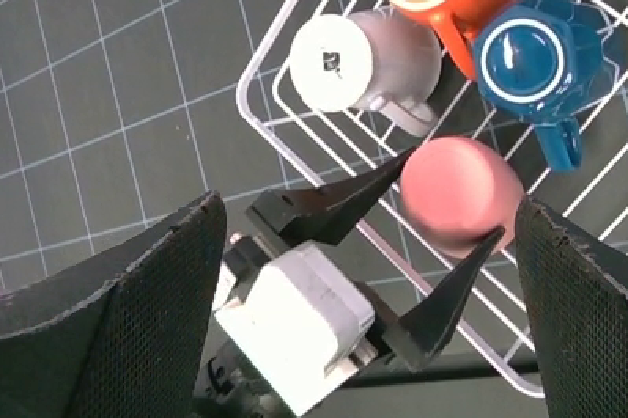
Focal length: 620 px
To get the pink cup at (463, 192) to the horizontal middle of the wrist-camera image, which way does it need to be moved sideways?
a) left
b) right
a) left
Judging by the image, which way, down or up, should the pink cup at (463, 192) go to reach the white mug at (365, 58)?
a) down
b) up
b) up
To reach the pink cup at (463, 192), which way would the white mug at (365, 58) need to slide across the image, right or left?
a) left
b) right
b) right
